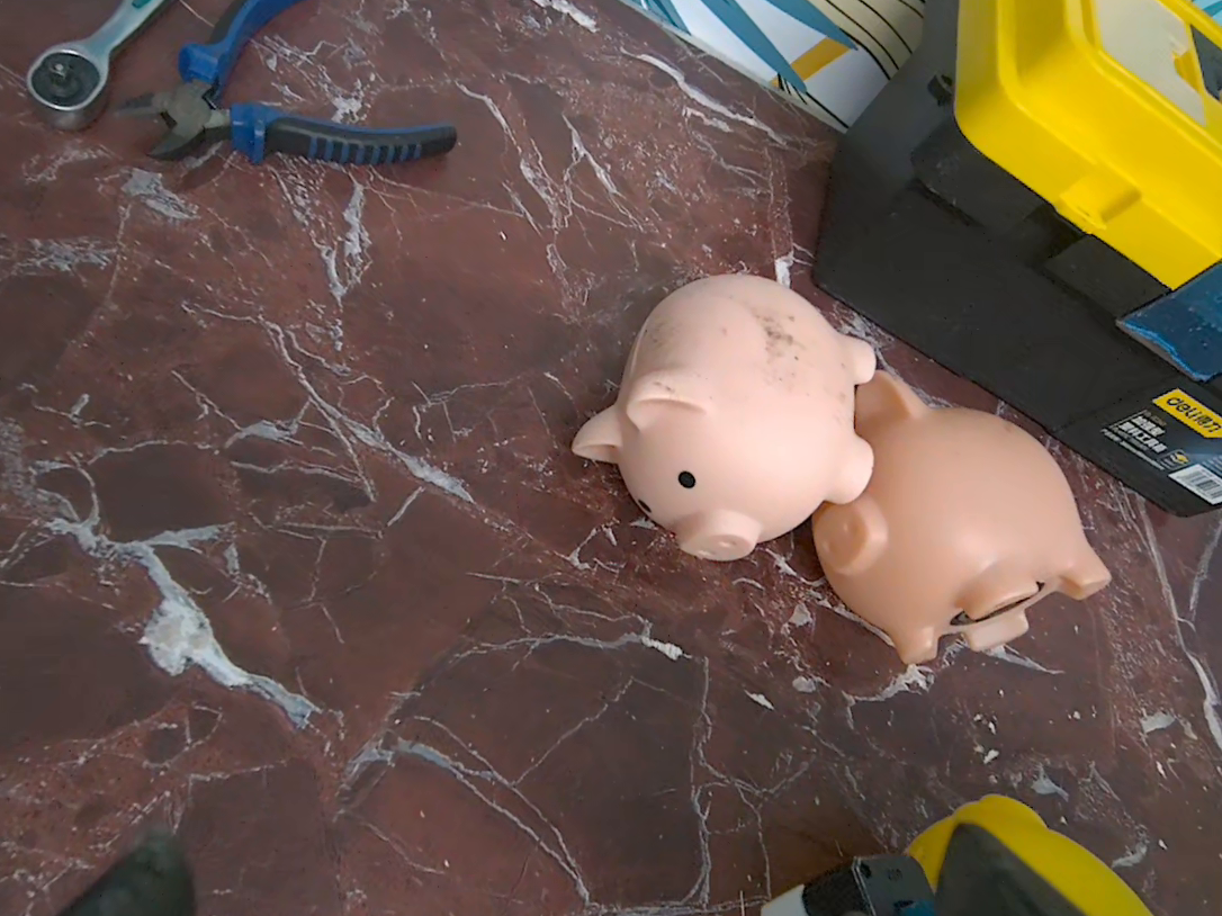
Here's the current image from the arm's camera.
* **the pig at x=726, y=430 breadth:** 0.109 m
